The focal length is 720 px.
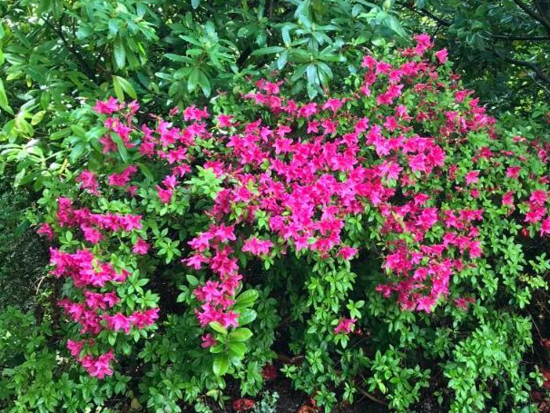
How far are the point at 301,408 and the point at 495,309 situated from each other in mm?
953

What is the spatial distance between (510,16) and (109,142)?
2491mm

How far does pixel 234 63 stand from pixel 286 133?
0.41m

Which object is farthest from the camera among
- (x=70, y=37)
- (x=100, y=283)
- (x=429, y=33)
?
(x=429, y=33)

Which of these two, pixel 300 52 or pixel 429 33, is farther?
pixel 429 33

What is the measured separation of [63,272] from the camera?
2.61 metres

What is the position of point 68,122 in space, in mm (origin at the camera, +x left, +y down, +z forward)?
(769, -319, 2755)

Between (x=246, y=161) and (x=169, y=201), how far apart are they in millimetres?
314

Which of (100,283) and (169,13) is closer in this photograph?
(100,283)

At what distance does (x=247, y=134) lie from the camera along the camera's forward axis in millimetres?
2679

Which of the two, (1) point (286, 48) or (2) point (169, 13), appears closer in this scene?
(1) point (286, 48)

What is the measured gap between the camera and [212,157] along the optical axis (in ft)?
8.91

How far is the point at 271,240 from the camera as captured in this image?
106 inches

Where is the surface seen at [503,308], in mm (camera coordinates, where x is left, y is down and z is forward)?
(-1036, 460, 3231)

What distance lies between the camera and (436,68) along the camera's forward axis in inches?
128

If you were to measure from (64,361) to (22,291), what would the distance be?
2.06 ft

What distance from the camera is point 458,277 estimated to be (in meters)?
2.89

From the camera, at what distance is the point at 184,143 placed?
2677 millimetres

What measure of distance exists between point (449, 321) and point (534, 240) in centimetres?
53

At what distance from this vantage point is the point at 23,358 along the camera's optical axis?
3.27 metres

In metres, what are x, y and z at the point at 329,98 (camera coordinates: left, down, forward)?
(-0.22, -0.43, 2.85)

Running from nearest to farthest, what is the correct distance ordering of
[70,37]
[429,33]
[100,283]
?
1. [100,283]
2. [70,37]
3. [429,33]

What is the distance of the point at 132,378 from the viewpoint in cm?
299
